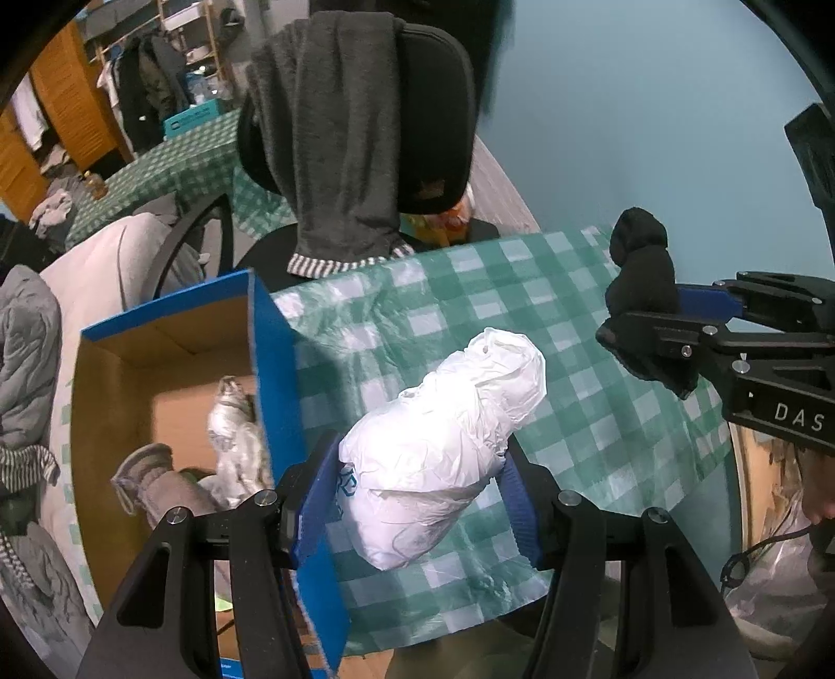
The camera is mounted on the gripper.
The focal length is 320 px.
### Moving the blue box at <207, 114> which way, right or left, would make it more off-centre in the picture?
left

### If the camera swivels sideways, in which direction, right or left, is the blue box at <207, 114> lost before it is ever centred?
right

